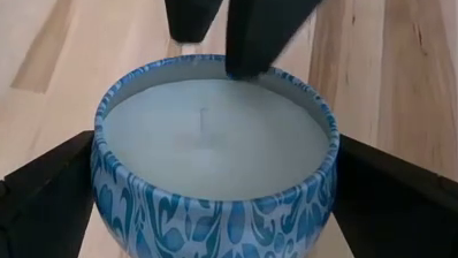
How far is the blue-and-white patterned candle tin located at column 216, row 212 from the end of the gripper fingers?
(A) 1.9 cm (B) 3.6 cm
B
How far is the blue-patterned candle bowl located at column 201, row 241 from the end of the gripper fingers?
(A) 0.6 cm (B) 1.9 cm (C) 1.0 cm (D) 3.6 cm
D
